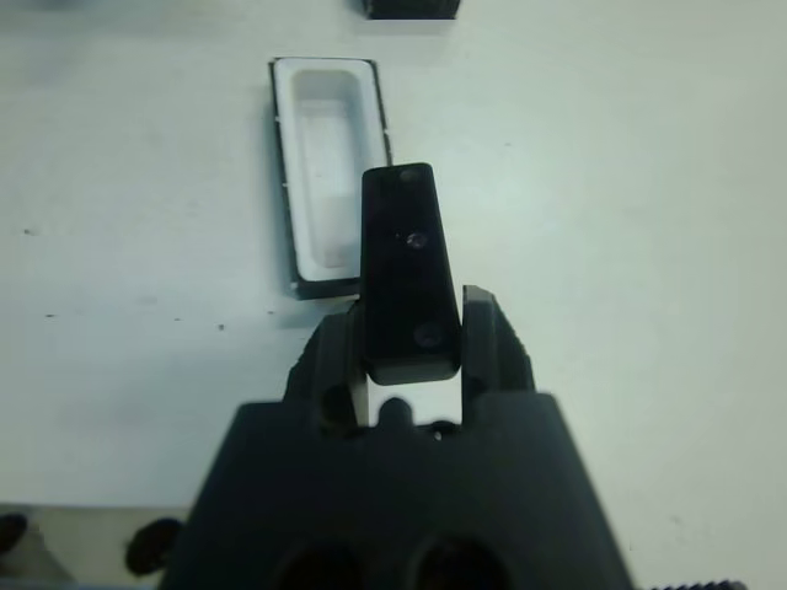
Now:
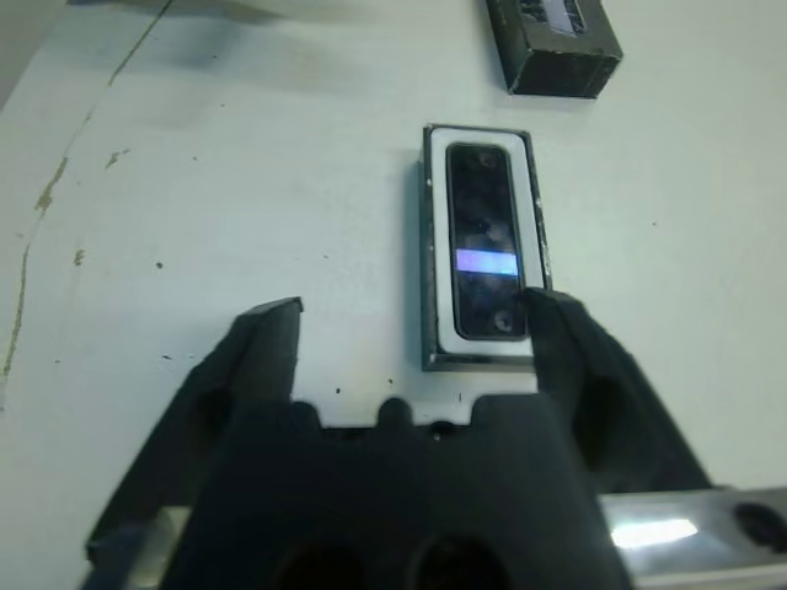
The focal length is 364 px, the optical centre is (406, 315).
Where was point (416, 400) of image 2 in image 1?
[294, 325]
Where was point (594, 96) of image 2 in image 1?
[452, 16]
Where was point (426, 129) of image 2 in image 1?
[271, 64]
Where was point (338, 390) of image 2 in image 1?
[221, 326]
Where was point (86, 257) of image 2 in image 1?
out of view
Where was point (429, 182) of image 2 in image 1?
[277, 118]
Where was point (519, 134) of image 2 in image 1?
[367, 61]
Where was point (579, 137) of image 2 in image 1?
[438, 60]
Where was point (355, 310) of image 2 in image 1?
[227, 252]
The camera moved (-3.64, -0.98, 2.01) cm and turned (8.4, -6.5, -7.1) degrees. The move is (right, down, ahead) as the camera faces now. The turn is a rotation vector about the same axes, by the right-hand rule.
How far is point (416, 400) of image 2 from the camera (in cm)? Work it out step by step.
Same point in image 1: (294, 325)
Lens distortion: small
With the camera's turn undone = (294, 325) rotated by (-8.4, 6.5, 7.1) degrees = (333, 367)
Parallax in x = 333 − 416 = -83 px
Pixels from centre = 333 − 406 = -73 px
Depth = (focal length × move right − pixels from centre × move ahead) / parallax = (364 × (-3.64) − (-73) × 2.01) / (-83) = (-1324.96 − (-146.73)) / (-83) = -1178.23 / (-83) = 14.2 cm
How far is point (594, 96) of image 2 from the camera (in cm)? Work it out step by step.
Same point in image 1: (452, 16)
Lens distortion: small
With the camera's turn undone = (452, 16) rotated by (-8.4, 6.5, 7.1) degrees = (519, 100)
Parallax in x = 519 − 594 = -75 px
Pixels from centre = 519 − 406 = 113 px
Depth = (focal length × move right − pixels from centre × move ahead) / parallax = (364 × (-3.64) − 113 × 2.01) / (-75) = (-1324.96 − 227.13) / (-75) = -1552.09 / (-75) = 20.7 cm
